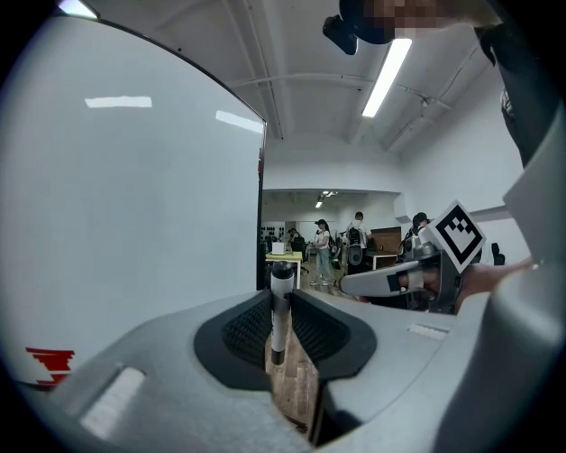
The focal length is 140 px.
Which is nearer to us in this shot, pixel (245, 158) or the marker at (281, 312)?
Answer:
marker at (281, 312)
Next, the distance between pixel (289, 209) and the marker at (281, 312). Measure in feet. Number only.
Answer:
14.4
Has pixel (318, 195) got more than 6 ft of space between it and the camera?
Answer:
yes
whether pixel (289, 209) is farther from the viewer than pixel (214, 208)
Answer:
yes
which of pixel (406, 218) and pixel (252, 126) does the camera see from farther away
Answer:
pixel (406, 218)
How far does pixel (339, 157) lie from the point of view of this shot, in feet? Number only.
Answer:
8.6
